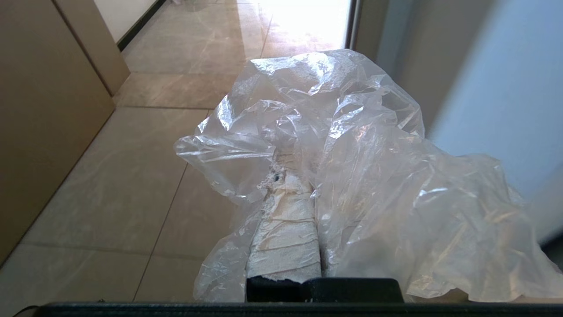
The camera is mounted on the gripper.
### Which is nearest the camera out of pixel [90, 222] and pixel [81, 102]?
pixel [90, 222]

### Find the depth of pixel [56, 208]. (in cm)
90.7

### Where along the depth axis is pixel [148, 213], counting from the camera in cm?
88.2

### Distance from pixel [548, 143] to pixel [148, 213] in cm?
93.5

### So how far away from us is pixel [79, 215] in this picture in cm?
88.4

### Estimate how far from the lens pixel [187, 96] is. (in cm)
125.7

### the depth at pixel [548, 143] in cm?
34.9

